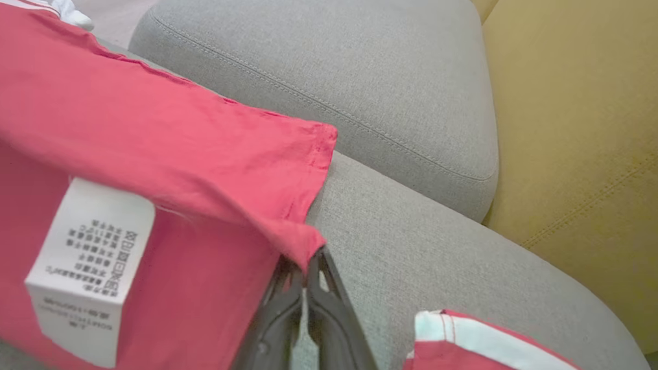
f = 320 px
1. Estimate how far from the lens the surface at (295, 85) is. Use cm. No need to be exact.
41 cm
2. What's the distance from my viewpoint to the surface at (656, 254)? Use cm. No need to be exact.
34 cm
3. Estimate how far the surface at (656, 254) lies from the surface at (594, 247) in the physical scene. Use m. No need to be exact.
0.06 m
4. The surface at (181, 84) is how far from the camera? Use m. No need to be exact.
0.27 m
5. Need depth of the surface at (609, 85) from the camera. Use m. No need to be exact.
0.40 m
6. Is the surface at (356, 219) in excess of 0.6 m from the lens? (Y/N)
N
